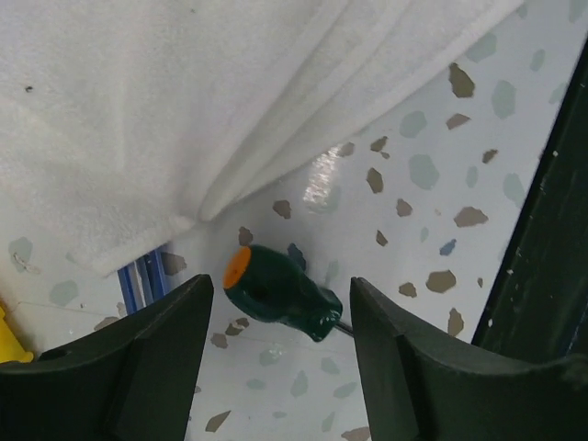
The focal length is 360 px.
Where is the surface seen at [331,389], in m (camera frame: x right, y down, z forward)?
(0.019, 0.100, 0.215)

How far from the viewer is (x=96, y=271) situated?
0.157 m

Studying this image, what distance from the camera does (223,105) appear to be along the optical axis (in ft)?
0.489

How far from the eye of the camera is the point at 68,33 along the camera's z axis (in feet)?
0.444

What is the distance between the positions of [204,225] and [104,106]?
69mm

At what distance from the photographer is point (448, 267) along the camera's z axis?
0.210 metres

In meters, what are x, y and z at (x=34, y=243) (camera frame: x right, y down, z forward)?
(-0.128, 0.009, 0.170)

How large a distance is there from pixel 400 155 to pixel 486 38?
2.93 inches

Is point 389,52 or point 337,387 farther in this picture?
point 337,387

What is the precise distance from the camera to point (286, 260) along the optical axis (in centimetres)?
16.9

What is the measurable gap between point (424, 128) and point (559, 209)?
0.100 metres

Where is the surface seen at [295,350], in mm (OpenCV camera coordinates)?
(-3, 73, 205)

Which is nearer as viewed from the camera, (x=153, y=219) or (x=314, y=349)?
(x=153, y=219)

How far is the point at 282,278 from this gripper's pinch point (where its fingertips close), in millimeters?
14

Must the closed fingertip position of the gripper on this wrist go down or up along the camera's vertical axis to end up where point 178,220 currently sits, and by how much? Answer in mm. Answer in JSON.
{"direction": "up", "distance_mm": 26}

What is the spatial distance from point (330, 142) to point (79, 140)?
4.35 inches

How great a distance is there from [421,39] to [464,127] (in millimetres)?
52

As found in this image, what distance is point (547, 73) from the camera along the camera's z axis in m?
0.193

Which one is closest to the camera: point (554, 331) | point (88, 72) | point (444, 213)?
point (88, 72)

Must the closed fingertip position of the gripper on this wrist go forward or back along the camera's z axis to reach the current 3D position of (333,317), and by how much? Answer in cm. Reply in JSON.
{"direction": "forward", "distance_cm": 2.9}

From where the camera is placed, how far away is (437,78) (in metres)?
0.184

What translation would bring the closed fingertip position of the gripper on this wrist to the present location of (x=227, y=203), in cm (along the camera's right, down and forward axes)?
(-2.4, -3.3, 1.2)

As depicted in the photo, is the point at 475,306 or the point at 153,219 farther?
the point at 475,306

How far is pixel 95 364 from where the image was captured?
63 mm

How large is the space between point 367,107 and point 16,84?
0.485 ft

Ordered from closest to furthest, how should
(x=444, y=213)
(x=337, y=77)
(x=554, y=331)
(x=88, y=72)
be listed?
1. (x=88, y=72)
2. (x=337, y=77)
3. (x=444, y=213)
4. (x=554, y=331)

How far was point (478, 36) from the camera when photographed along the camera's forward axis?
0.176 m
